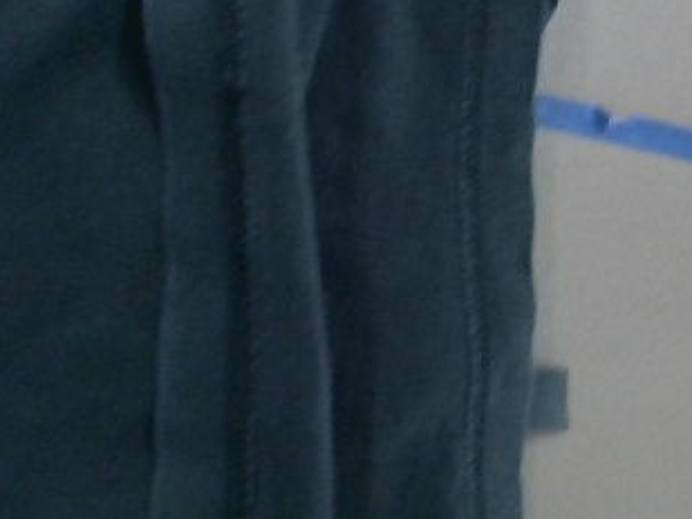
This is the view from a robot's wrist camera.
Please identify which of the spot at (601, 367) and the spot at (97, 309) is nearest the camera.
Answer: The spot at (97, 309).
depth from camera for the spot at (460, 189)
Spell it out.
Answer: Two hundred sixty millimetres.
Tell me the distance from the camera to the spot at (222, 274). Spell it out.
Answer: Two hundred twenty-seven millimetres.
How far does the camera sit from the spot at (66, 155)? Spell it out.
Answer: Two hundred twenty-eight millimetres.
